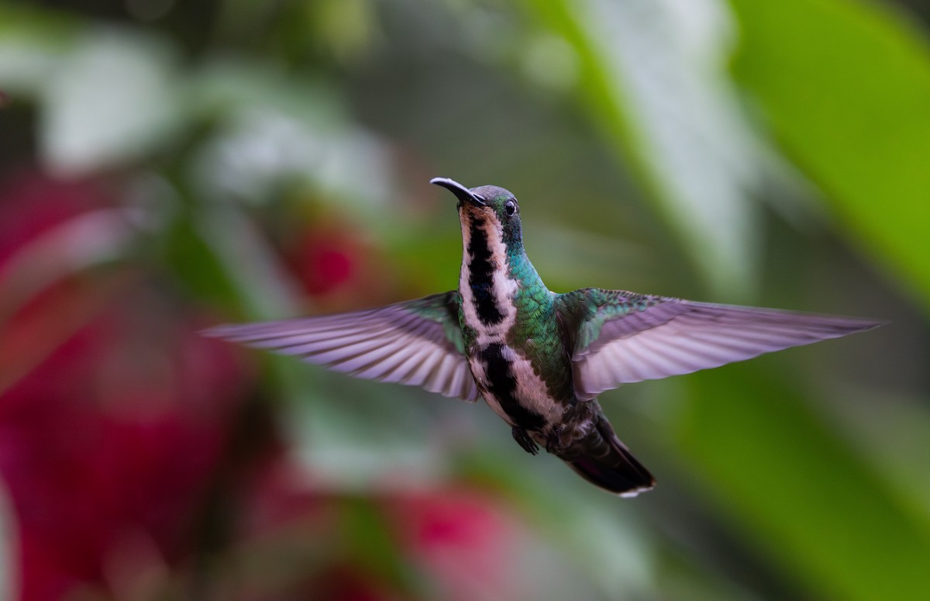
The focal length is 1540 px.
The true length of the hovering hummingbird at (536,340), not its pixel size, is 13.8 centimeters.
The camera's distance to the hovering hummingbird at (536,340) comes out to 32.0 centimeters.
